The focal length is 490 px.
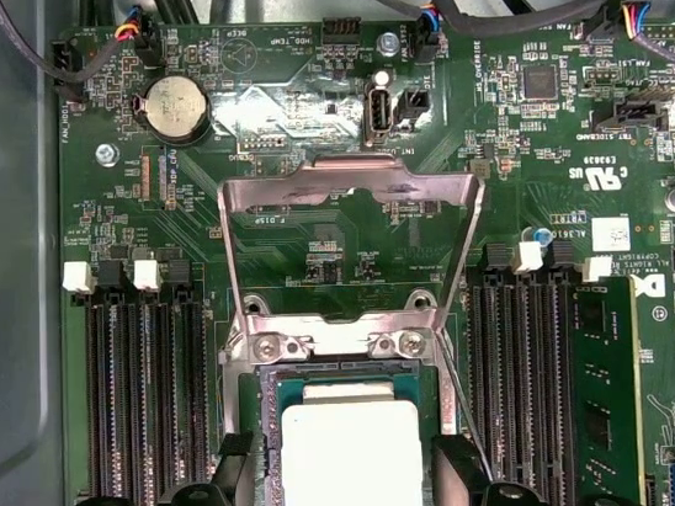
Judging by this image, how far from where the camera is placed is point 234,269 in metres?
0.157

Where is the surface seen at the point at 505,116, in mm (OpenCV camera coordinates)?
(57, -47, 169)

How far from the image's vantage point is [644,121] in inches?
6.49

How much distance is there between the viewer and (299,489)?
14.6 centimetres

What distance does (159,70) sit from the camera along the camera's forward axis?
0.525 ft

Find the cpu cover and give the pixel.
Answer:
[290,182]

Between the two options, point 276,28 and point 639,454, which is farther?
point 276,28

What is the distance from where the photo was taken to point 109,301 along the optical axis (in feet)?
0.473

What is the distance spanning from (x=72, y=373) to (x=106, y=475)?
0.035 m

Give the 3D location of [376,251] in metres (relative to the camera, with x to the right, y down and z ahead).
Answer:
(0.013, 0.000, 0.163)

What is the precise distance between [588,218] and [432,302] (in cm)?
6.1

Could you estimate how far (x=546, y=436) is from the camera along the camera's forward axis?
16.1 cm

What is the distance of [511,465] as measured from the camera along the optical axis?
0.527 ft

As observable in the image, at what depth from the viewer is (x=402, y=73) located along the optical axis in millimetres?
167

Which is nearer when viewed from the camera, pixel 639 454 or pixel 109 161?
pixel 639 454

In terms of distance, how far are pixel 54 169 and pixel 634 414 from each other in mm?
189
